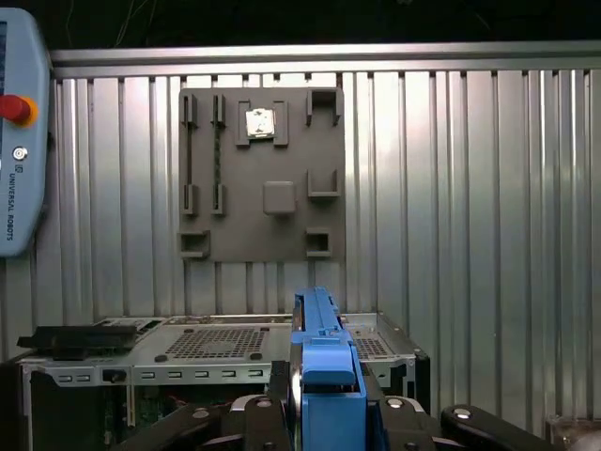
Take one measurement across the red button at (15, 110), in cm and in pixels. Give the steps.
Actual span ≈ 3.0 cm
Endpoints: (15, 95), (15, 122)
Apparent span = 122 - 95 = 27 px
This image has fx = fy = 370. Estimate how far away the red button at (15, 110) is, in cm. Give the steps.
Distance = focal length · actual span / apparent span = 370 · 3.0 / 27 = 41.1 cm
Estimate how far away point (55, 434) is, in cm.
34.7
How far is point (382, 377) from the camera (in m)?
0.302
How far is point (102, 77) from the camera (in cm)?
47.1
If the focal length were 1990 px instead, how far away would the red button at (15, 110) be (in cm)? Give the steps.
Distance = focal length · actual span / apparent span = 1990 · 3.0 / 27 = 221.1 cm
